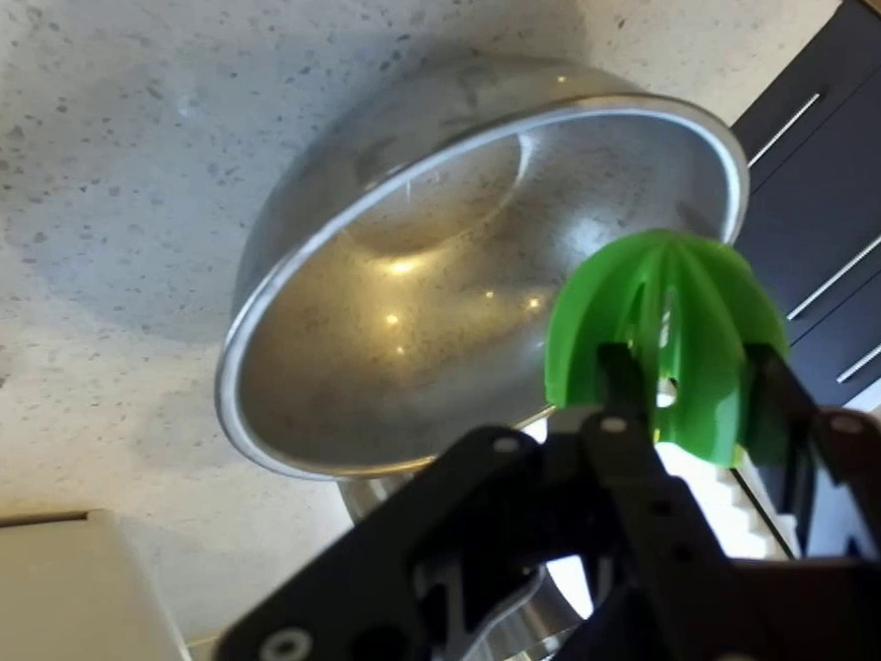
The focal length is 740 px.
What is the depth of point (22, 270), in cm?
23.7
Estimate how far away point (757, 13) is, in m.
0.30
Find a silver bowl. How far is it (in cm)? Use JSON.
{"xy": [513, 160], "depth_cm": 29.7}
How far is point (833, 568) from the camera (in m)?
0.09
